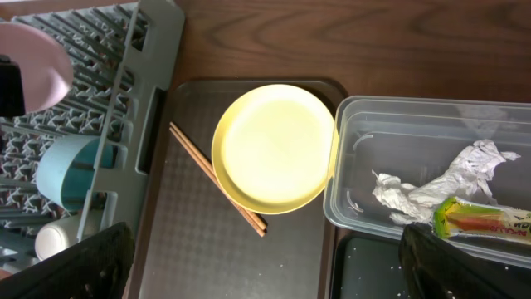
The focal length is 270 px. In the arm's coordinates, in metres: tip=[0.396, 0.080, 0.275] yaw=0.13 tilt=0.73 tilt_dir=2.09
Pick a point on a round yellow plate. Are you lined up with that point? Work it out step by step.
Round yellow plate: pixel (271, 144)
Going straight down, the gripper lands at: (331, 223)
Offset right in the image ≈ -0.081 m
Offset up in the image ≈ 0.111 m
Image right, in the arm's axes = (cos(yaw), sin(yaw)) = (cos(0.13), sin(0.13)) = (0.992, 0.130)
Image up, in the arm's axes = (-sin(yaw), cos(yaw)) = (-0.130, 0.992)
Move = offset right × image right + offset up × image up = -0.081 × (0.992, 0.130) + 0.111 × (-0.130, 0.992) = (-0.095, 0.100) m
Goal = tip + move = (0.396, 0.080) + (-0.095, 0.100) = (0.301, 0.180) m
Distance to move = √((-0.095)² + 0.100²) = 0.138 m
Lined up (within 0.02 m)? 0.138 ≥ 0.02, so no
